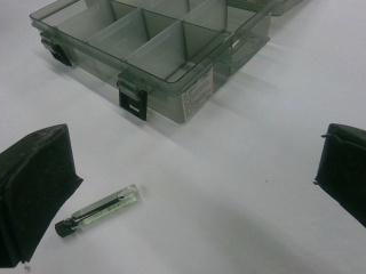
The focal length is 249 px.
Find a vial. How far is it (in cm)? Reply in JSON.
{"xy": [98, 210], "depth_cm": 14.8}
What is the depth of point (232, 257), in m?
0.126
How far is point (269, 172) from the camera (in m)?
0.152
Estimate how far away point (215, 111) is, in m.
0.190
